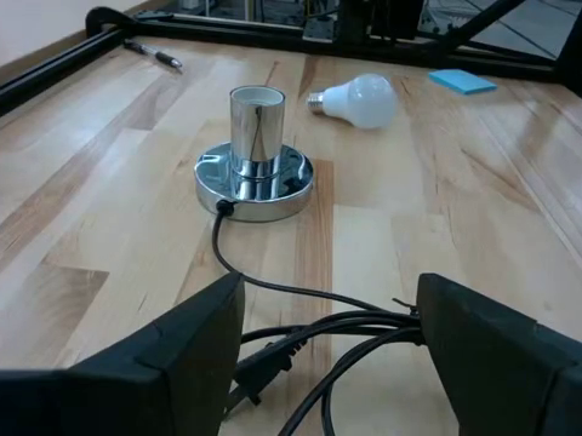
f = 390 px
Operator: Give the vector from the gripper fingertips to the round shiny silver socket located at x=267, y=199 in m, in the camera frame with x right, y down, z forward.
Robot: -0.032, -0.036, 0.180
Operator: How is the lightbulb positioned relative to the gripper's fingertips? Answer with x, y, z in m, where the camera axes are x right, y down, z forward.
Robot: 0.056, -0.146, 0.302
